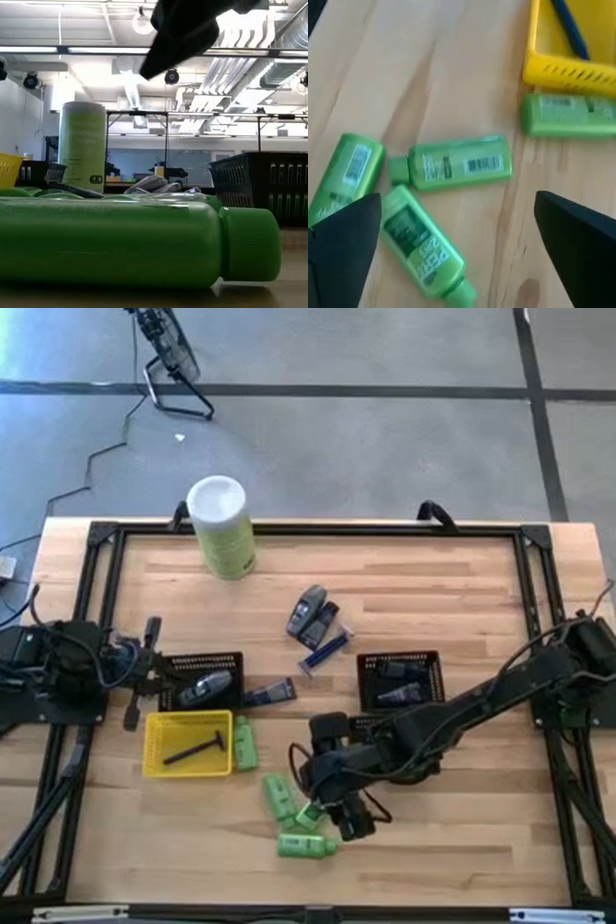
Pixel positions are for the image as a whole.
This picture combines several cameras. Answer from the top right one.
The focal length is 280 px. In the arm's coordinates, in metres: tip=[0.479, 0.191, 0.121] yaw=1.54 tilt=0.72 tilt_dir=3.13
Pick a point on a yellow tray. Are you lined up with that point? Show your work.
Yellow tray: at (602, 68)
Spot straight below the gripper: (451, 230)
Offset right in the image: about 0.114 m
Offset up in the image: about 0.114 m
Image right, in the arm's axes = (cos(yaw), sin(yaw)) = (cos(1.54), sin(1.54)) = (0.031, 1.000)
Image up, in the arm's axes = (-sin(yaw), cos(yaw)) = (-1.000, 0.031)
Move = offset right * image right + offset up * image up = 0.114 * (0.031, 1.000) + 0.114 * (-1.000, 0.031) = (-0.110, 0.118) m
Target = tip + move = (0.479, 0.191) + (-0.110, 0.118) = (0.369, 0.309) m
Length of the move = sqrt((-0.110)^2 + 0.118^2) = 0.161 m
Lined up (within 0.02 m)? 0.161 >= 0.02, so no
